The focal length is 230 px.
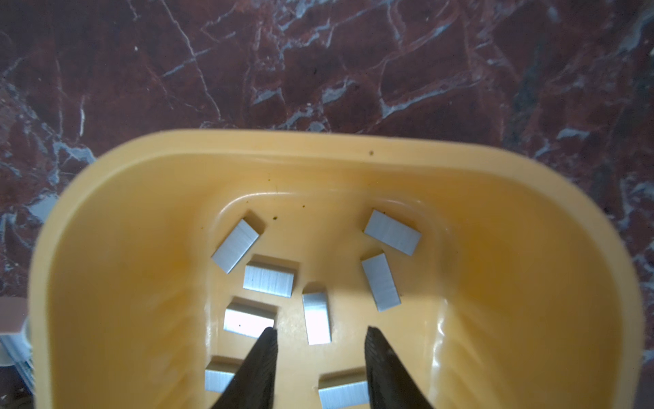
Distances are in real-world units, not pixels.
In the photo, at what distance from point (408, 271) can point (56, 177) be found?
0.664ft

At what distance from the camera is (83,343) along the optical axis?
0.247 ft

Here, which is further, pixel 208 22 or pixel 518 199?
pixel 208 22

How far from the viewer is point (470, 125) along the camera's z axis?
4.59 inches

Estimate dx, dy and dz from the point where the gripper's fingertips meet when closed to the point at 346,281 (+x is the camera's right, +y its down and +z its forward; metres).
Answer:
(0.016, -0.013, 0.029)

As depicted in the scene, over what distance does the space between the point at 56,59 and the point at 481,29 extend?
22.0 centimetres

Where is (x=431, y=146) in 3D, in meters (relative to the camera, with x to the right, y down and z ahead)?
(0.027, -0.013, 0.055)

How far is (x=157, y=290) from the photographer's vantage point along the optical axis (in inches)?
4.07

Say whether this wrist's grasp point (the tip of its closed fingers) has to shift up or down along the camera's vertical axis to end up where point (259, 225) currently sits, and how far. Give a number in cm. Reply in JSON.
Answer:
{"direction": "up", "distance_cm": 4.1}

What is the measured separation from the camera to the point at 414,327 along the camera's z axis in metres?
0.124

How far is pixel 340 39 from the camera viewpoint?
115 millimetres

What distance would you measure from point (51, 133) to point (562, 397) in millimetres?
247

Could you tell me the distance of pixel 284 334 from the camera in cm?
12.8

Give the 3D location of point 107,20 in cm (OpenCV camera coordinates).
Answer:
(-11.0, -9.1, 12.0)

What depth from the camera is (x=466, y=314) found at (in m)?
0.111

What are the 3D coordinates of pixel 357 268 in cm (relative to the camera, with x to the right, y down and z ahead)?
(2.0, 3.1, 12.2)

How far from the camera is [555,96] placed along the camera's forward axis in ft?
0.372

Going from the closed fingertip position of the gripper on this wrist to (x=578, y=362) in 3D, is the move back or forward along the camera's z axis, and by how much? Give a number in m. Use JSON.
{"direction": "back", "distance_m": 0.030}

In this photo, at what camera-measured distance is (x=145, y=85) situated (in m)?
0.123

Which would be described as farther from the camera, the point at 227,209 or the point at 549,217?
the point at 227,209

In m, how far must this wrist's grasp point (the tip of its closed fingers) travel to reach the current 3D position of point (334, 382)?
0.053

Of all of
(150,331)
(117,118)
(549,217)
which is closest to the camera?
(549,217)

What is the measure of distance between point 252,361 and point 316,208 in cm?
6.8

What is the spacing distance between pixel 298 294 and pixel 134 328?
0.071 m

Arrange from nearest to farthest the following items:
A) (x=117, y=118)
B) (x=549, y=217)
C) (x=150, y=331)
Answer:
(x=549, y=217) → (x=150, y=331) → (x=117, y=118)

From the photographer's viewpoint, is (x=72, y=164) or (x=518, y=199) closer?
(x=518, y=199)

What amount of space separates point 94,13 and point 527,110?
8.91 inches
